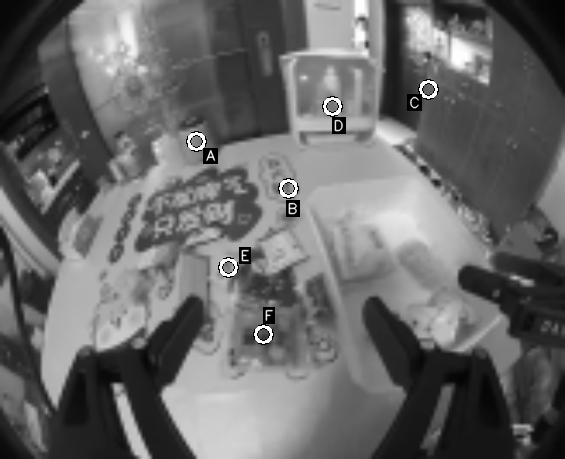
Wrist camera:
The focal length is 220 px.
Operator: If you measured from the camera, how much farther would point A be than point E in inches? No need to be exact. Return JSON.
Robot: {"estimate_in": 8}
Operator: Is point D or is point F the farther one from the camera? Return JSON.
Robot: {"estimate": "point D"}
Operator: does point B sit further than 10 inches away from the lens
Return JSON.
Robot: {"estimate": true}
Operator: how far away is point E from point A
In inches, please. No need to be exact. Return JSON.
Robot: {"estimate_in": 17}
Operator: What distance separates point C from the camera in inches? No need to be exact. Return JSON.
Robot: {"estimate_in": 50}
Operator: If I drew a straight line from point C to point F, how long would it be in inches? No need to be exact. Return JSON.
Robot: {"estimate_in": 89}
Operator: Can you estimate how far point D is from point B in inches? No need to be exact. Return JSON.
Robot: {"estimate_in": 11}
